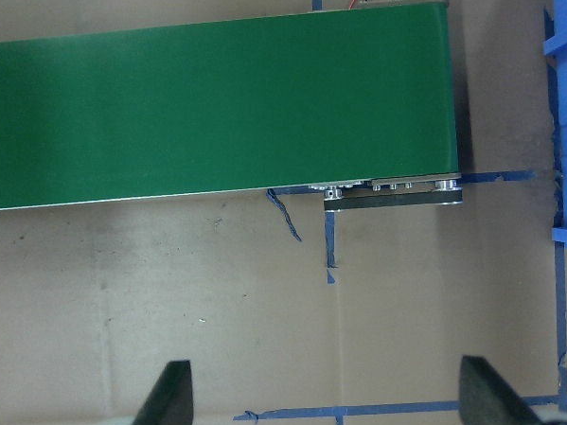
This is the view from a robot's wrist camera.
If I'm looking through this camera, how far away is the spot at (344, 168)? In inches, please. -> Roughly 15.3 inches
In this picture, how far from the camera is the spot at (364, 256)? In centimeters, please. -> Roughly 46.2 centimeters
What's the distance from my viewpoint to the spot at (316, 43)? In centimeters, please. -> Roughly 38.7 centimeters
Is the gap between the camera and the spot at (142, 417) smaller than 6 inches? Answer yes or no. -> Yes
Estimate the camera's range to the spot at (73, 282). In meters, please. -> Roughly 0.476 meters
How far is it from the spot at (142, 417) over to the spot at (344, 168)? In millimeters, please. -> Roughly 304 millimeters
